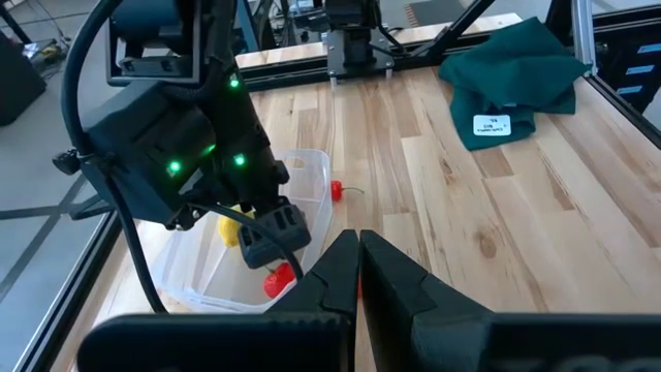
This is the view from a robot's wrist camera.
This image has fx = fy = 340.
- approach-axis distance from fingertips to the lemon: 26.6 cm
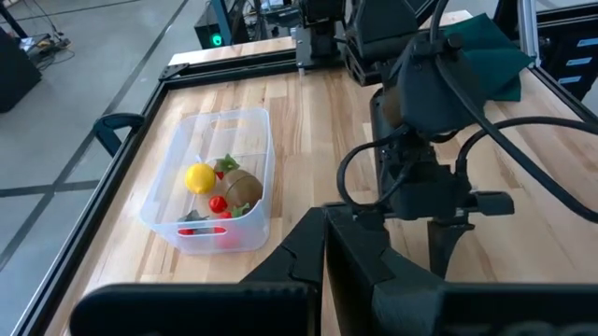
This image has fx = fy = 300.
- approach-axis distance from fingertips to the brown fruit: 27.1 cm
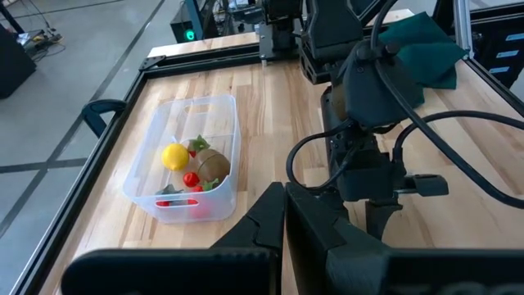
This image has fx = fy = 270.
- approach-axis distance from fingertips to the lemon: 29.5 cm
